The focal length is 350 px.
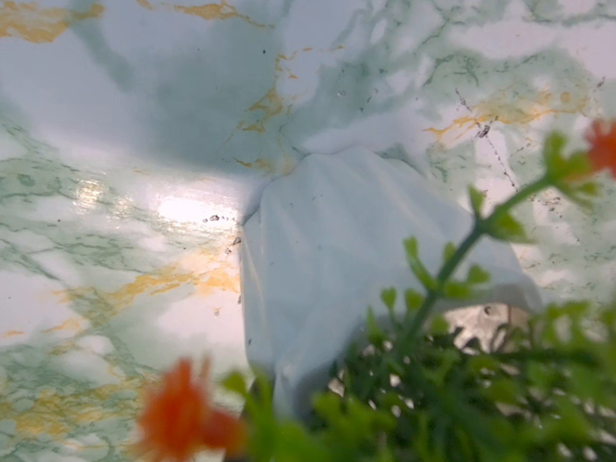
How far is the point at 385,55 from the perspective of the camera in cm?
12.8

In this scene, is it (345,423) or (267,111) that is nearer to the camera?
(345,423)

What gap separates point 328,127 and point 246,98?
0.034 meters

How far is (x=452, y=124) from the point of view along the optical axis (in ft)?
0.486

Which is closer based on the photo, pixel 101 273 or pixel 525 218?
pixel 101 273

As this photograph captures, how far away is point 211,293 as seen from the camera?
158 mm

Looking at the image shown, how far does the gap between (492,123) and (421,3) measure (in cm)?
5.8

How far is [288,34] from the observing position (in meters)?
0.116

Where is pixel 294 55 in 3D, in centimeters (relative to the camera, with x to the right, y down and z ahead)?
(-0.5, -5.9, 12.0)

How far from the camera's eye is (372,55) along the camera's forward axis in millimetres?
127

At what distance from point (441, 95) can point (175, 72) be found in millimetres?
102

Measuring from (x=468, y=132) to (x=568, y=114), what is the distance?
4.8 centimetres

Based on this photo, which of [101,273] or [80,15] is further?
[101,273]

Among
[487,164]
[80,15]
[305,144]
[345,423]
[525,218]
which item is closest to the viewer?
[345,423]

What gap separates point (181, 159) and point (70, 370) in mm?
111

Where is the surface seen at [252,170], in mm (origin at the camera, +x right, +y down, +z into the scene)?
(-22, -23, 136)

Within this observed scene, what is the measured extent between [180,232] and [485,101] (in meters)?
0.135

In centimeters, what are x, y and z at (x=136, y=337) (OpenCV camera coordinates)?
(-7.9, 4.5, 15.9)

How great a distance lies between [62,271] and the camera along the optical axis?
0.446 ft

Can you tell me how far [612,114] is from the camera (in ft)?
0.545

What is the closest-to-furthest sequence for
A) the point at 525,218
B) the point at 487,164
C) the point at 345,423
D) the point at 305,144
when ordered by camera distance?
the point at 345,423, the point at 305,144, the point at 487,164, the point at 525,218

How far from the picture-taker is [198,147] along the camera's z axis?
126 mm

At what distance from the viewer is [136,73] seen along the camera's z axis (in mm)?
110
